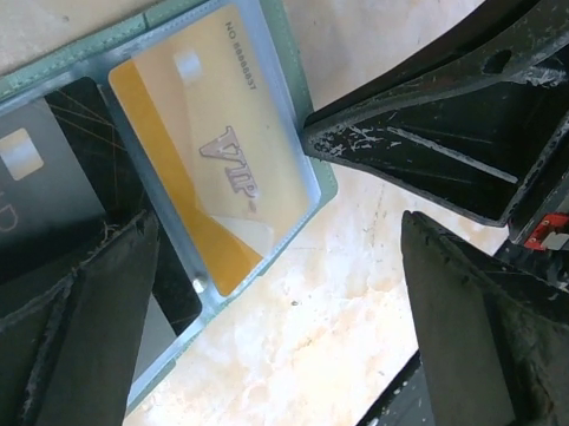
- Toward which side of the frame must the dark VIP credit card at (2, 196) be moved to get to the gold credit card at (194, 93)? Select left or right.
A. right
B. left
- A
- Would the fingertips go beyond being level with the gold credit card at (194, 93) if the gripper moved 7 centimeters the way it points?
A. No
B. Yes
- B
